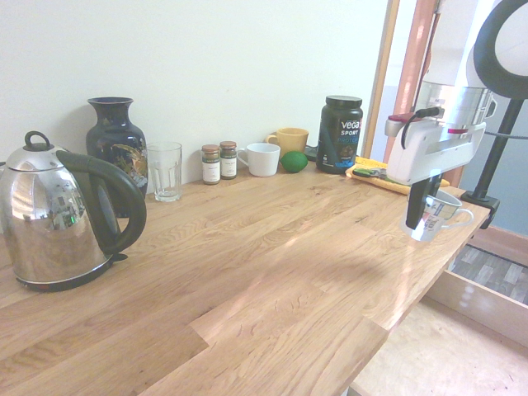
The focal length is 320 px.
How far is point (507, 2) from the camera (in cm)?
29.5
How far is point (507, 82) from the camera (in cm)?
30.1
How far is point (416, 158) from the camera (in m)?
0.41
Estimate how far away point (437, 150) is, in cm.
43.5
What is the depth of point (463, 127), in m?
0.43
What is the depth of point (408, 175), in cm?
41.2
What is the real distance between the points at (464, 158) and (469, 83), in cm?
14.9
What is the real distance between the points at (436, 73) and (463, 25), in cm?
5.8
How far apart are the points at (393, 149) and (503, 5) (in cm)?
17.8
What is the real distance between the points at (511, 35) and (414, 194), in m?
0.25
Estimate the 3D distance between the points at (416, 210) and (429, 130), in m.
0.15
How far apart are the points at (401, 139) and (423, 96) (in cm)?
7.8
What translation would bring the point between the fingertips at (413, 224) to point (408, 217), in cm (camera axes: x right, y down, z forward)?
-1.1, -1.3, -0.7
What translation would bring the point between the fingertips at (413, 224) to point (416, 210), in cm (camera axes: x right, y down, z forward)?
-0.7, -2.4, -2.3
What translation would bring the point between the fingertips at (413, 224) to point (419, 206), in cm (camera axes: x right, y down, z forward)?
-0.5, -3.1, -3.1
